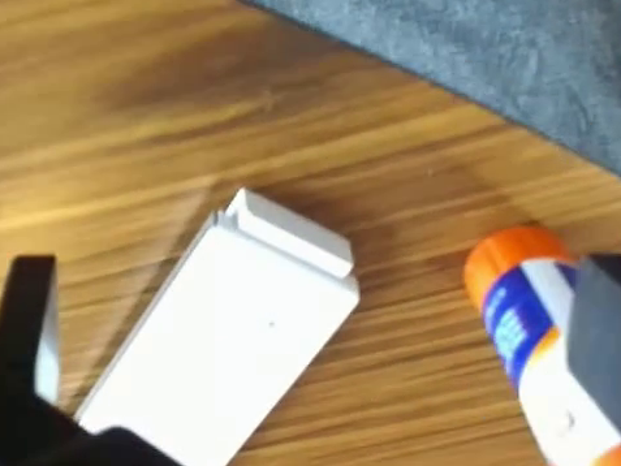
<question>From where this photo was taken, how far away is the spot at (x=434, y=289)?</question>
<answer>Estimated at 27.3 centimeters.</answer>
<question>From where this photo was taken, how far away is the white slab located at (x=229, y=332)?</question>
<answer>Estimated at 25.5 centimeters.</answer>
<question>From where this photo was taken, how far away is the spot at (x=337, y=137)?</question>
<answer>Estimated at 24.5 centimeters.</answer>
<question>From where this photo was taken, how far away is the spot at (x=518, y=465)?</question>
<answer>Estimated at 31.3 centimeters.</answer>
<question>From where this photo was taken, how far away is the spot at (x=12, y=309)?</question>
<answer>Estimated at 13.1 centimeters.</answer>
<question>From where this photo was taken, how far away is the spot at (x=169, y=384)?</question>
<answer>Estimated at 26.3 centimeters.</answer>
